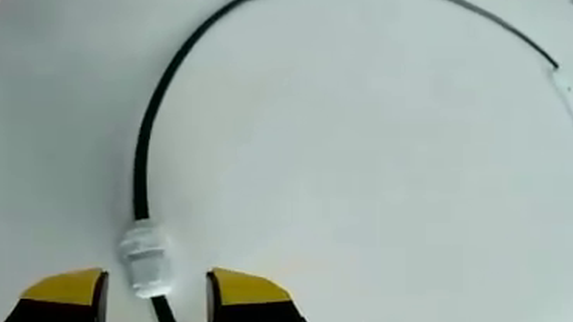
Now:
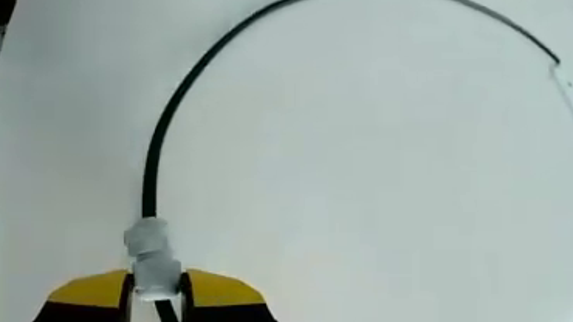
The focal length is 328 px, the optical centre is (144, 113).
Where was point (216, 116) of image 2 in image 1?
[198, 108]
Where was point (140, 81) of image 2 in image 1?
[121, 71]
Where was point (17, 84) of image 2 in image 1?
out of view
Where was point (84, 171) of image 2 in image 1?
[57, 161]
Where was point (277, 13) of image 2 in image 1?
[267, 6]
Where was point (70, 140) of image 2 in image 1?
[45, 129]
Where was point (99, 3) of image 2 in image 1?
out of view
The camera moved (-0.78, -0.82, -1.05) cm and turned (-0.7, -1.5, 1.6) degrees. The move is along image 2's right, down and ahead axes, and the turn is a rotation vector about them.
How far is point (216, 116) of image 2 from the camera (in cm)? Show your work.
Match in image 1: (198, 108)
Lens distortion: small
Corrected for the turn = (198, 108) rotated by (0.7, 1.5, -1.6) degrees = (207, 102)
Parallax in y = 102 - 116 = -14 px
Pixels from centre = 102 - 113 = -11 px
Depth = (focal length * move down - pixels from centre * move ahead) / parallax = (328 * (-0.82) - (-11) * (-1.05)) / (-14) = (-268.96 - 11.55) / (-14) = -280.51 / (-14) = 20.0 cm
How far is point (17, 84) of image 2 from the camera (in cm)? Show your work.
Match in image 1: out of view, so can't triangulate
Estimated depth ≈ 25.2 cm
